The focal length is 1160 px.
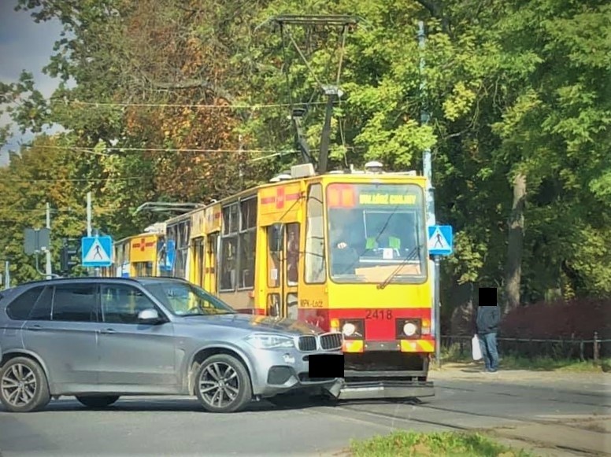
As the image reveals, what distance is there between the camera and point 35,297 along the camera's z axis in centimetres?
1434

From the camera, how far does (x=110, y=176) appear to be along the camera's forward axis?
3819cm

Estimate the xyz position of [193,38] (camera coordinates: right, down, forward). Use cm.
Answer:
(-319, -541, 3294)

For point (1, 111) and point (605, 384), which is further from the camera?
point (1, 111)

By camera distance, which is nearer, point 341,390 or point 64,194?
point 341,390

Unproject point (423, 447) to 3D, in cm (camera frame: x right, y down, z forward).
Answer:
(99, 184, 970)

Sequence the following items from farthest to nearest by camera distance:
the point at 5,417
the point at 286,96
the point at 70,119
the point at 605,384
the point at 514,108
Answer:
the point at 70,119 → the point at 286,96 → the point at 514,108 → the point at 605,384 → the point at 5,417

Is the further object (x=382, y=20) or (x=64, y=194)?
(x=64, y=194)

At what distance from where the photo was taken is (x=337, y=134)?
27859 millimetres

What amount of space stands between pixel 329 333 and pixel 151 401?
10.9ft

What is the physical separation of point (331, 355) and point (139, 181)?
24799 millimetres

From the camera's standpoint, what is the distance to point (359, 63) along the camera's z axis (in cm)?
2716

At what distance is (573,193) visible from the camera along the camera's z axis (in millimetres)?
25109

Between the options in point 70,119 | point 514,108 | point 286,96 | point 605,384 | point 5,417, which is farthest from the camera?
point 70,119

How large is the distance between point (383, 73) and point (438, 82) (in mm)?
1828

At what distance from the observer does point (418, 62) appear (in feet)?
83.9

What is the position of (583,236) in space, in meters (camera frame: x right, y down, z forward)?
(7.68, 0.22, 32.06)

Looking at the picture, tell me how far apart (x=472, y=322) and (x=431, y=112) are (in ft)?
20.5

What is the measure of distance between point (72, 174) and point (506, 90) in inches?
655

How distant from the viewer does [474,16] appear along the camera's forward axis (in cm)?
2608

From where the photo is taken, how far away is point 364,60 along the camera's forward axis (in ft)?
88.4

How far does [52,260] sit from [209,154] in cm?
905

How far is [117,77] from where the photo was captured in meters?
33.2
